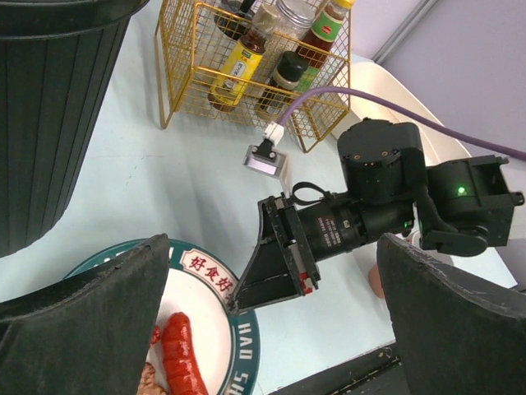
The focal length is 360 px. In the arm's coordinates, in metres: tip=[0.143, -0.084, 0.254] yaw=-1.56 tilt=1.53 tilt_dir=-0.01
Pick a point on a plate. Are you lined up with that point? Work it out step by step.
Plate: at (202, 280)
Spot straight below the gripper: (143, 365)
Error right in the image: about 0.039 m
Error up in the image: about 0.085 m
Image right, in the arm's axes = (cos(yaw), sin(yaw)) = (cos(-1.56), sin(-1.56)) = (0.011, -1.000)
Image up, in the arm's axes = (-sin(yaw), cos(yaw)) = (1.000, 0.011)
Move = error right * image right + error up * image up = 0.039 * (0.011, -1.000) + 0.085 * (1.000, 0.011) = (0.085, -0.038) m
Target = tip + move = (0.143, -0.084) + (0.085, -0.038) = (0.228, -0.122) m
Length of the move = sqrt(0.085^2 + (-0.038)^2) = 0.093 m
Lined up (within 0.02 m)? 0.093 >= 0.02, so no
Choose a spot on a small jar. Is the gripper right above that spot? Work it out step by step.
Small jar: at (292, 67)
Spot straight below the gripper: (143, 365)
Error right in the image: about 0.094 m
Error up in the image: about 0.370 m
Image right, in the arm's axes = (cos(yaw), sin(yaw)) = (cos(-1.56), sin(-1.56)) = (0.011, -1.000)
Image up, in the arm's axes = (-sin(yaw), cos(yaw)) = (1.000, 0.011)
Move = error right * image right + error up * image up = 0.094 * (0.011, -1.000) + 0.370 * (1.000, 0.011) = (0.371, -0.090) m
Target = tip + move = (0.143, -0.084) + (0.371, -0.090) = (0.514, -0.174) m
Length of the move = sqrt(0.371^2 + (-0.090)^2) = 0.382 m
Lined up (within 0.02 m)? 0.382 >= 0.02, so no
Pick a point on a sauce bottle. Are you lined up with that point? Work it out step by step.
Sauce bottle: at (226, 90)
Spot straight below the gripper: (143, 365)
Error right in the image: about 0.022 m
Error up in the image: about 0.342 m
Image right, in the arm's axes = (cos(yaw), sin(yaw)) = (cos(-1.56), sin(-1.56)) = (0.011, -1.000)
Image up, in the arm's axes = (-sin(yaw), cos(yaw)) = (1.000, 0.011)
Move = error right * image right + error up * image up = 0.022 * (0.011, -1.000) + 0.342 * (1.000, 0.011) = (0.342, -0.018) m
Target = tip + move = (0.143, -0.084) + (0.342, -0.018) = (0.485, -0.102) m
Length of the move = sqrt(0.342^2 + (-0.018)^2) = 0.342 m
Lined up (within 0.02 m)? 0.342 >= 0.02, so no
